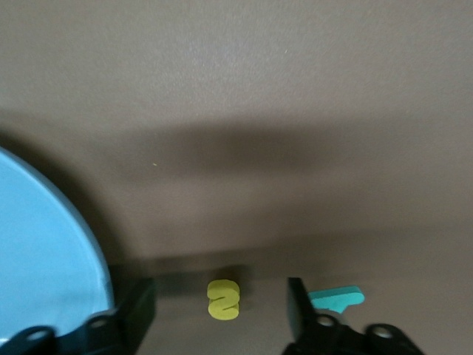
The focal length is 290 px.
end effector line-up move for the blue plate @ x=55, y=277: 100 mm to the left, 3 mm up
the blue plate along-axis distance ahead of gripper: 7 mm
